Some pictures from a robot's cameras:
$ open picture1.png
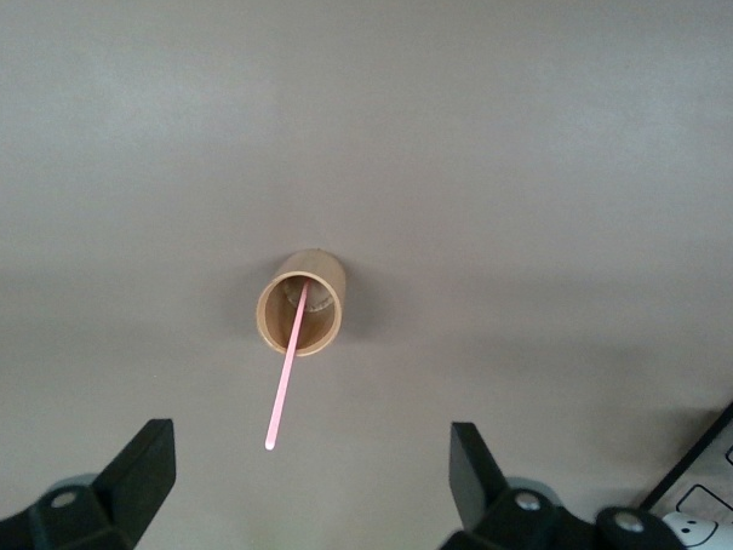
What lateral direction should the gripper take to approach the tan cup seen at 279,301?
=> Left
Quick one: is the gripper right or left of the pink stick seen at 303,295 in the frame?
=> Right
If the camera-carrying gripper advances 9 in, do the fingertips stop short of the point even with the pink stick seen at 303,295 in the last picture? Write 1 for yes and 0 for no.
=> 1
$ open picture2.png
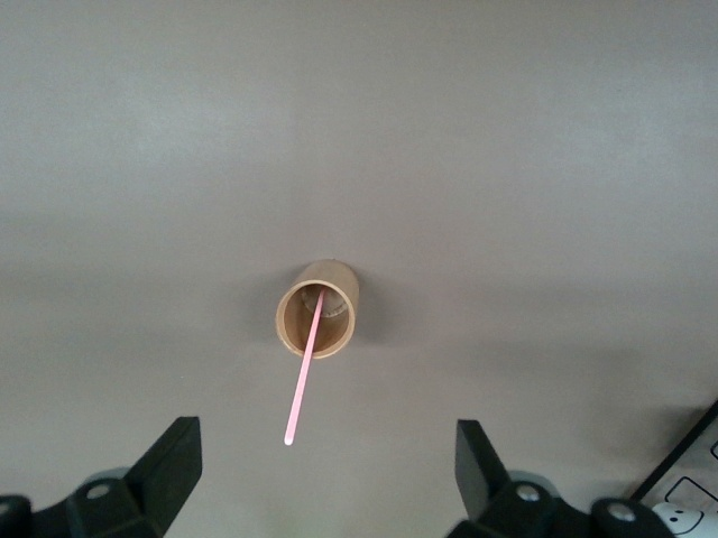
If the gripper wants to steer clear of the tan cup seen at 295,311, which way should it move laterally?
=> Right
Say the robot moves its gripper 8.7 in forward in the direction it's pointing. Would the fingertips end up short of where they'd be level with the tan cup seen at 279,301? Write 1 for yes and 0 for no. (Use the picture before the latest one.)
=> 1
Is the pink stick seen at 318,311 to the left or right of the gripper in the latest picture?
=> Left
